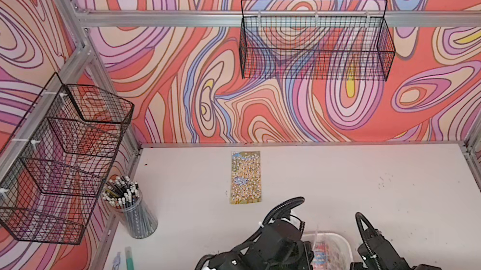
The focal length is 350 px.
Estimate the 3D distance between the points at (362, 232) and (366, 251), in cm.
3.6
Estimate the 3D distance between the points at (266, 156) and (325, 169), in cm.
20.8
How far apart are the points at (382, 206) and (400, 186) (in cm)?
10.6
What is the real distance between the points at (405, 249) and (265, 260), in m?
0.525
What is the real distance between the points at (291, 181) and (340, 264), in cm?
33.2
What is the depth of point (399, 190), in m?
1.103
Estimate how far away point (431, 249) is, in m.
0.973
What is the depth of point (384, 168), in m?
1.168
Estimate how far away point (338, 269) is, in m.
0.885
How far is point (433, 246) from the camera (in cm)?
97.9
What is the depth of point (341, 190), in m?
1.101
